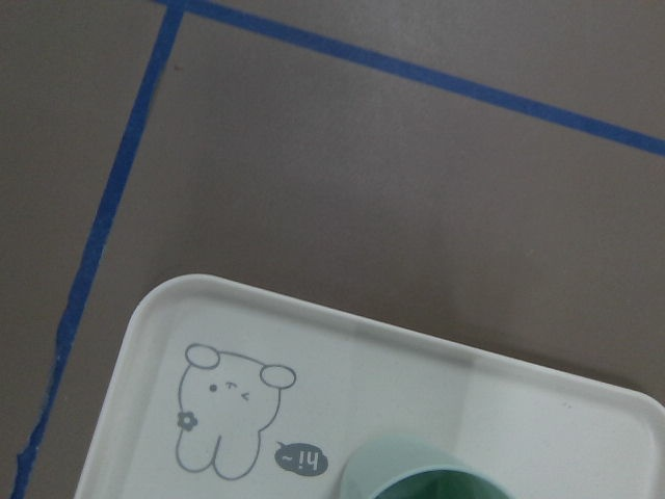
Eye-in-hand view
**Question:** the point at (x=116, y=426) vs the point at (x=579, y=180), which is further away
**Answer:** The point at (x=579, y=180)

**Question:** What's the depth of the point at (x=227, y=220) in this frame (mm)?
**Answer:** ~269 mm

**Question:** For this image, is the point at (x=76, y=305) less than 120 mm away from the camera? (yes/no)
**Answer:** No

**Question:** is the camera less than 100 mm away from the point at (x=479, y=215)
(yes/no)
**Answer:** No

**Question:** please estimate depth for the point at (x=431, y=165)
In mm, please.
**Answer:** ~283 mm

